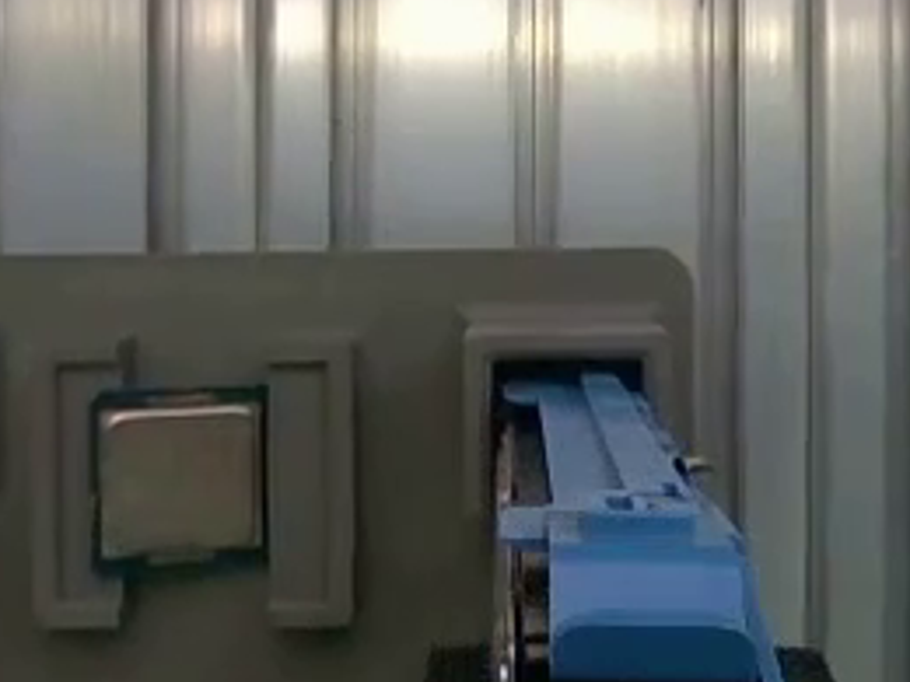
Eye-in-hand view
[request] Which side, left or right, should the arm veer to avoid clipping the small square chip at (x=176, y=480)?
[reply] right
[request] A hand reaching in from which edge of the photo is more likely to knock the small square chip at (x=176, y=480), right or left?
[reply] left
